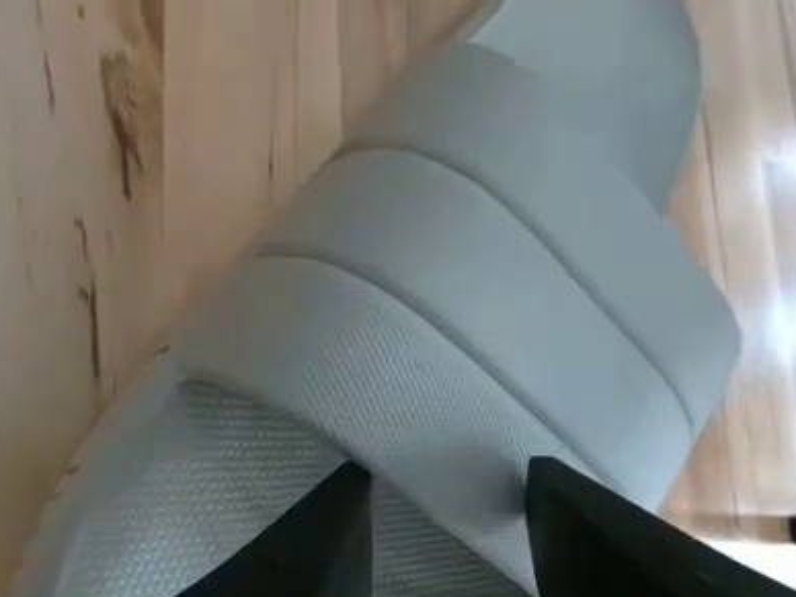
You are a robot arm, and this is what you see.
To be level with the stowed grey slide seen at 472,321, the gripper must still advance 1.2 centimetres.
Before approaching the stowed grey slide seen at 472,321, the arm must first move 0.2 centimetres to the right and 2.4 centimetres up.
